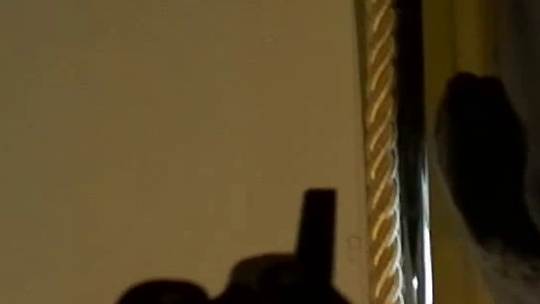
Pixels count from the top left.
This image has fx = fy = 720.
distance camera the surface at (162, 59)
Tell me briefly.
Its depth is about 1.22 meters.
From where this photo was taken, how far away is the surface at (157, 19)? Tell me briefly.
I'd estimate 1.21 meters.
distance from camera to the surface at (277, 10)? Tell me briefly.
Close to 1.25 meters.
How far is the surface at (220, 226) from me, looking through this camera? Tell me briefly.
The surface at (220, 226) sits about 1.30 meters away.
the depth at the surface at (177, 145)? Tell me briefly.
About 1.26 meters.
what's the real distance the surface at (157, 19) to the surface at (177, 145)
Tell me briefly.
My estimate is 0.22 meters.
